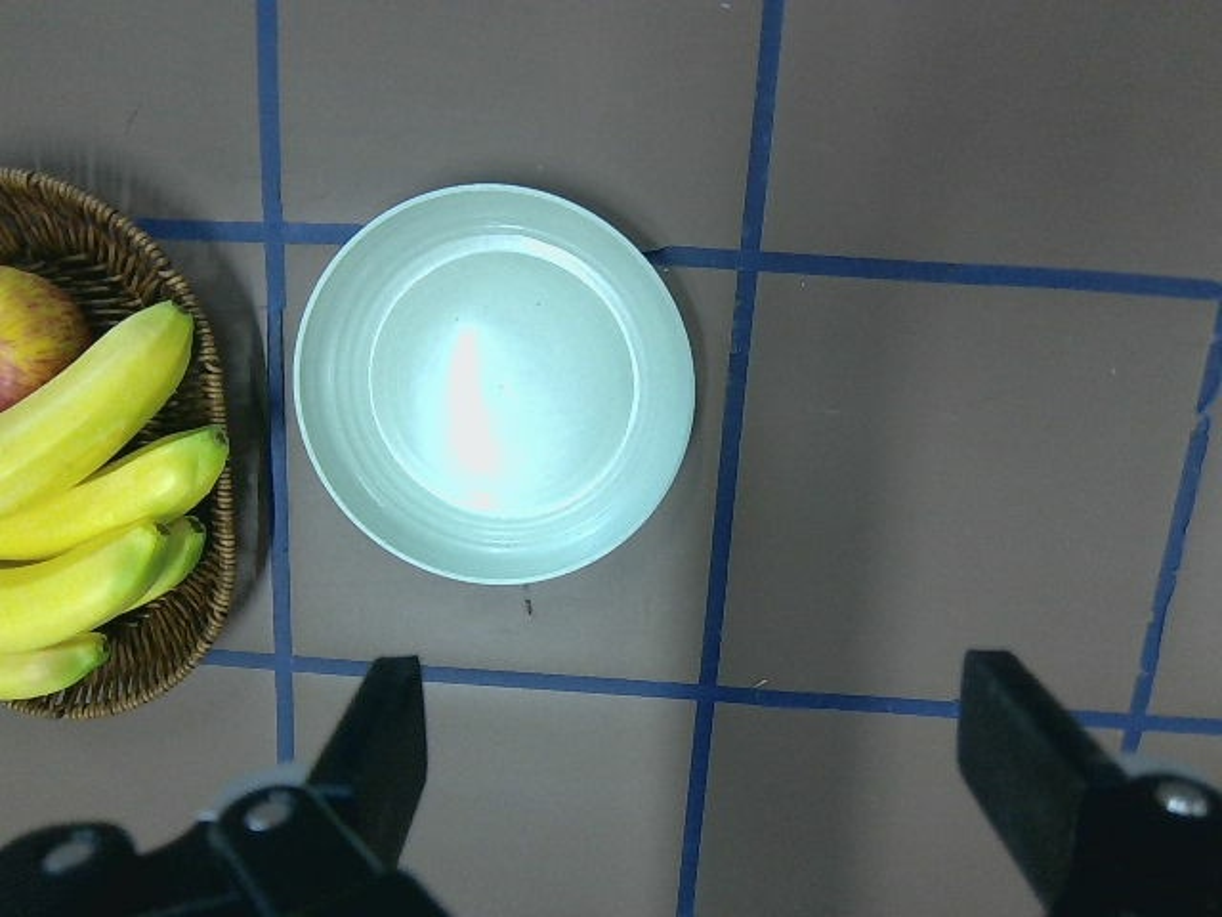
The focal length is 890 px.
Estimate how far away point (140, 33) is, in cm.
42.7
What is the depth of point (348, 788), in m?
0.11
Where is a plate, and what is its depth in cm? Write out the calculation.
Pixel: (493, 381)
Endpoints: (294, 383), (694, 383)
Size in the image = 694 − 294 = 400 px
Real size ≈ 19.7 cm
Distance = focal length × real size ÷ size in the image = 890 × 19.7 ÷ 400 = 43.8 cm
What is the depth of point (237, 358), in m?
0.46
